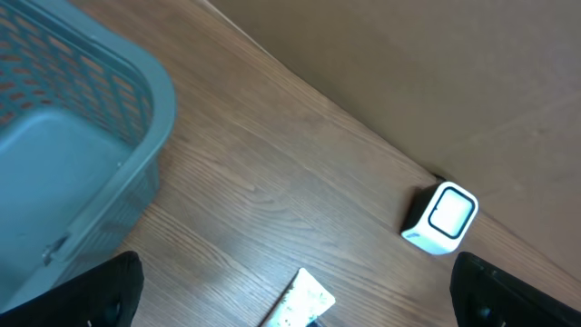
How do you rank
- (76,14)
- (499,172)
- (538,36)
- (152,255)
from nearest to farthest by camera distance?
(76,14) < (538,36) < (152,255) < (499,172)

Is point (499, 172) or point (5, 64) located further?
point (499, 172)

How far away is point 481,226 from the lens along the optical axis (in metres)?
0.65

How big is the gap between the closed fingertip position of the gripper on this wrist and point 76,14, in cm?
29.7

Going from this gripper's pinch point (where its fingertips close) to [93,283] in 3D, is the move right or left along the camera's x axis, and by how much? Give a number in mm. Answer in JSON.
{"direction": "left", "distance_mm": 50}

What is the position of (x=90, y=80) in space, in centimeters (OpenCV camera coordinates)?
(-22.6, -9.4, 32.6)

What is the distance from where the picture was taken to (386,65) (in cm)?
51.3

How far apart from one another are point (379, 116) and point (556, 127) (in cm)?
28.3

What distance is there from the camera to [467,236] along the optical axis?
0.63 m

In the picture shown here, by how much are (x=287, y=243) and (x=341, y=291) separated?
0.13m

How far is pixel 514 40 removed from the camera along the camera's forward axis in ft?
1.23

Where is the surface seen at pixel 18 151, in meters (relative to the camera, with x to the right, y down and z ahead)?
(-0.430, -0.021, 0.458)

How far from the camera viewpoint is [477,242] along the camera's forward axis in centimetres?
63.4

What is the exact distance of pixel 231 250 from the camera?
50.0cm

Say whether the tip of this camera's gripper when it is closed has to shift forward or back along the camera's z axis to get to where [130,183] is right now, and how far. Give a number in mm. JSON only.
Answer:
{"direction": "forward", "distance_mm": 140}

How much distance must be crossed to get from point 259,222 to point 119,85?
314mm

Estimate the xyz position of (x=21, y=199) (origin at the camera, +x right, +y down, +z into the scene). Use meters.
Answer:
(-0.410, 0.053, 0.440)

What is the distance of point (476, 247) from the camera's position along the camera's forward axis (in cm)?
63.0

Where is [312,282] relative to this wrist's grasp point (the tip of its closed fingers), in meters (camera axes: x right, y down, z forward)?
(0.036, 0.169, 0.412)

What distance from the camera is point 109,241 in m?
0.36

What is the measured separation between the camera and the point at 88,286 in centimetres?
7.2

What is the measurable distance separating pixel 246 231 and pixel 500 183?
1.629 feet

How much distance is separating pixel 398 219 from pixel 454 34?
1.150 feet

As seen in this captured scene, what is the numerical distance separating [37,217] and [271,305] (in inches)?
15.18

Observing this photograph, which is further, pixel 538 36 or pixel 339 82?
pixel 339 82

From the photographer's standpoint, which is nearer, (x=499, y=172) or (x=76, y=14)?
(x=76, y=14)

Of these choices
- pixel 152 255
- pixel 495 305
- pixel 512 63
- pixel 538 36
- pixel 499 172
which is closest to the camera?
pixel 495 305
